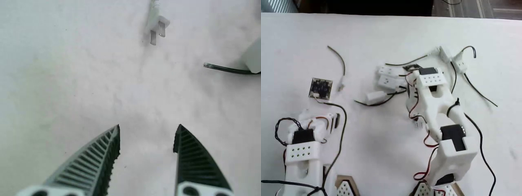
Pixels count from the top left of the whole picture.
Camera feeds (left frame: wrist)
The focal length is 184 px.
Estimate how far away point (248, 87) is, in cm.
14.8
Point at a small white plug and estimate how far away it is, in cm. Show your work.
Position in the image: (157, 25)
Edge pixels: (146, 20), (168, 25)
Apparent size = sqrt((168 - 146)^2 + (25 - 20)^2) = 23 px
Physical size ≈ 2.1 cm
Depth = focal length * physical size / apparent size = 184 * 2.1 / 23 = 16.8 cm
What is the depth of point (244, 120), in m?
0.146
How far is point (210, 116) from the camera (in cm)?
15.1
